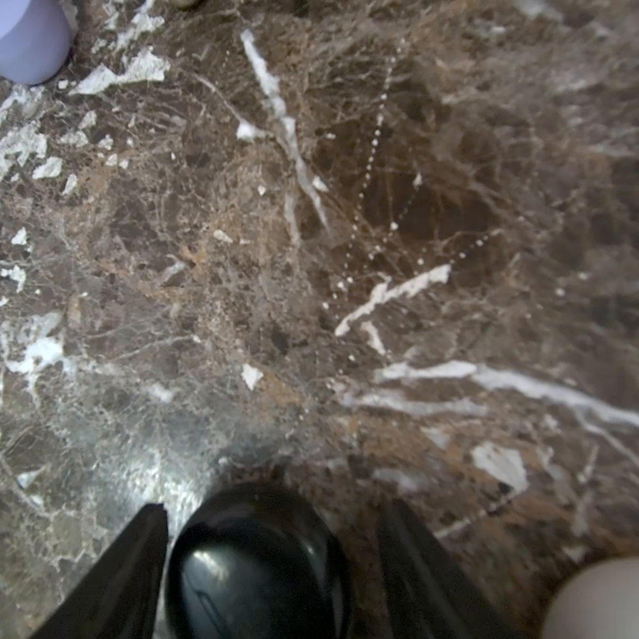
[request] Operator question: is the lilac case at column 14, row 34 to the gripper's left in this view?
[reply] Yes
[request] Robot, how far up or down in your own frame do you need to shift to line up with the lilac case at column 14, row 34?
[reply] It's 0.120 m up.
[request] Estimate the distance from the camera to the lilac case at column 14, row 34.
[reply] It's about 0.143 m away.
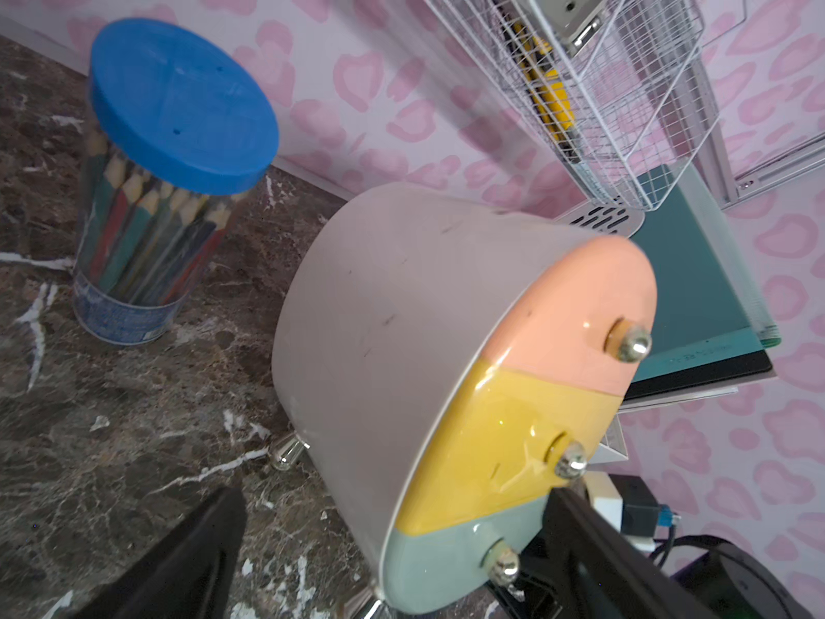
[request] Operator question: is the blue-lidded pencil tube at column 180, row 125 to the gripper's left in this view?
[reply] Yes
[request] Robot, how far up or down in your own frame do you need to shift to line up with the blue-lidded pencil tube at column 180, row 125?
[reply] It's 0.087 m up.
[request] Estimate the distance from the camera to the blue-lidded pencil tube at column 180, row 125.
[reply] It's about 0.132 m away.
